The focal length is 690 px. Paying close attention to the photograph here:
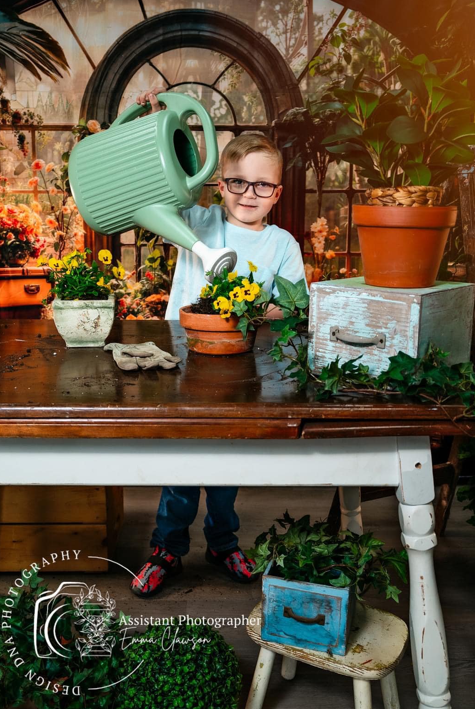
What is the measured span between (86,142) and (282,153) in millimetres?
1694

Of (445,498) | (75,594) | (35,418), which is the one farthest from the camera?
(445,498)

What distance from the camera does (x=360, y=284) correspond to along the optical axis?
124 centimetres

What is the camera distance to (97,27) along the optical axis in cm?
289

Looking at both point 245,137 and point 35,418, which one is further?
point 245,137

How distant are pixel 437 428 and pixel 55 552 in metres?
1.38

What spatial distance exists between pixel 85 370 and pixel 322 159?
6.71 ft

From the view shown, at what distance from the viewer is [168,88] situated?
9.64 feet

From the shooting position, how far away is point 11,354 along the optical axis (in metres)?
1.46

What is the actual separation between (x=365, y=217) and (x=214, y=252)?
34 cm

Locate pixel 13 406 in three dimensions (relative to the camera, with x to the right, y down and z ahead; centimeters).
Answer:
(-34, 8, 103)

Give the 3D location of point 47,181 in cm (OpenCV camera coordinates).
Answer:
(-83, -76, 303)

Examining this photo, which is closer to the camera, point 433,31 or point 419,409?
point 419,409

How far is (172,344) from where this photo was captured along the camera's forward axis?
159cm

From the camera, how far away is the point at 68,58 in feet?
9.56

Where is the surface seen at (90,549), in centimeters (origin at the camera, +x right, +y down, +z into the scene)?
(-44, 59, 205)

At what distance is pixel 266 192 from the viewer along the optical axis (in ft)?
6.42

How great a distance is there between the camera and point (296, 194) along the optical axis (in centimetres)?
305

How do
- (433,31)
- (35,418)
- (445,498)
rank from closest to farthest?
(35,418) → (445,498) → (433,31)

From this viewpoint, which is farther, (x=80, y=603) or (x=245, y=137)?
(x=245, y=137)

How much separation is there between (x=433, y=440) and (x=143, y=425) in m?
0.65

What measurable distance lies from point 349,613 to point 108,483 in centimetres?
53

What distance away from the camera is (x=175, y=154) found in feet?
4.63
